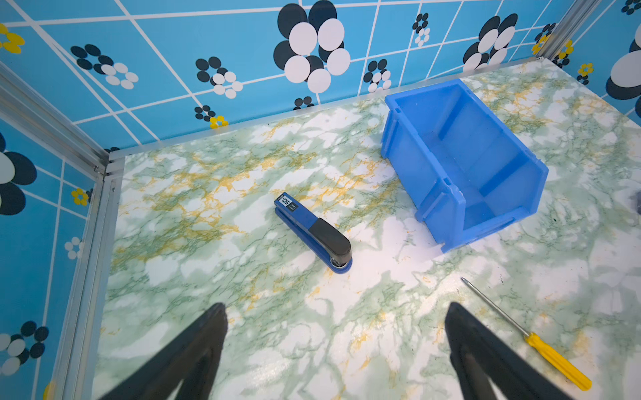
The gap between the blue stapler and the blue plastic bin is 12.6 centimeters.
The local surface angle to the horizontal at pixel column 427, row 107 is 87 degrees.
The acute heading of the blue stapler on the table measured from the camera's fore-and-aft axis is 48 degrees.
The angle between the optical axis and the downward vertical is 28 degrees.
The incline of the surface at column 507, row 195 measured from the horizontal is 89 degrees.
